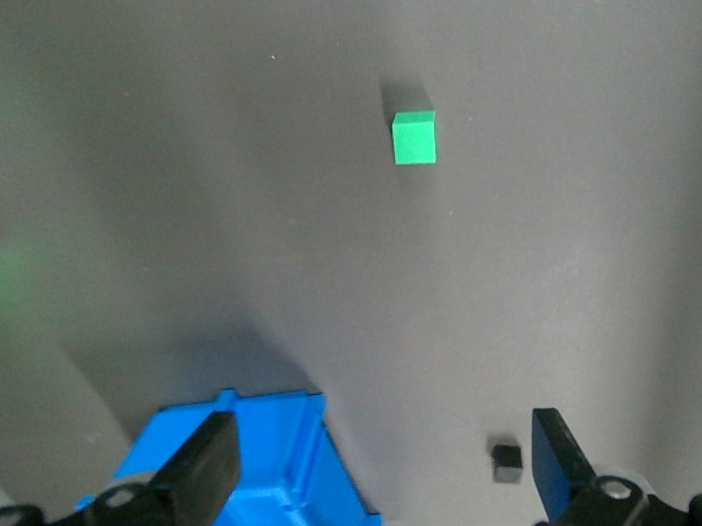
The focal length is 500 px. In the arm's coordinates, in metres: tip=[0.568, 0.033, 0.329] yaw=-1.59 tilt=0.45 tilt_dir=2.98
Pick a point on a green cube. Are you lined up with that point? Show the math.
Green cube: pixel (412, 127)
Spot straight below the gripper: (428, 142)
Gap right in the image ≈ -0.013 m
Gap up in the image ≈ 0.013 m
Image right, in the arm's axes = (cos(yaw), sin(yaw)) = (cos(-1.59), sin(-1.59)) = (-0.019, -1.000)
Image up, in the arm's axes = (-sin(yaw), cos(yaw)) = (1.000, -0.019)
Move = gap right × image right + gap up × image up = -0.013 × (-0.019, -1.000) + 0.013 × (1.000, -0.019) = (0.013, 0.013) m
Target = tip + move = (0.568, 0.033) + (0.013, 0.013) = (0.581, 0.046) m
Distance to move = √(0.013² + 0.013²) = 0.018 m
Lined up (within 0.02 m)? 0.018 < 0.02, so yes
